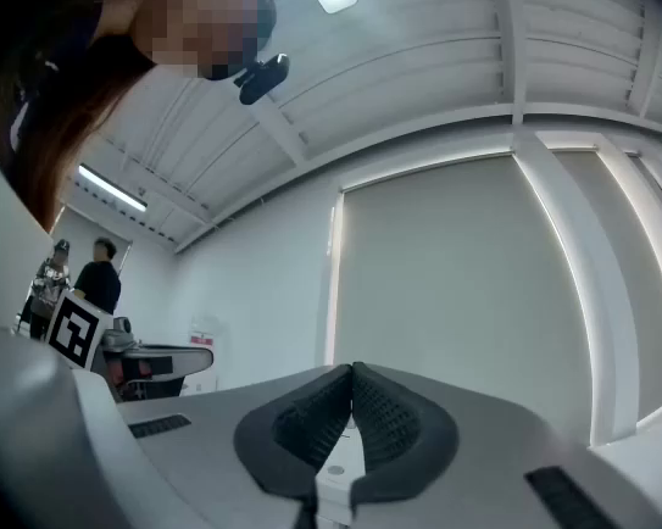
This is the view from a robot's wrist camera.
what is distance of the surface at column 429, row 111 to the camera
124.0 cm
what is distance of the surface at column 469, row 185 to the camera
114.4 cm
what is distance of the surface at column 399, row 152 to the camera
142.4 cm
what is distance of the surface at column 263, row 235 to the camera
191.9 cm
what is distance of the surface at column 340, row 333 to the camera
119.5 cm
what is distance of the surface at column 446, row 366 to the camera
78.7 cm
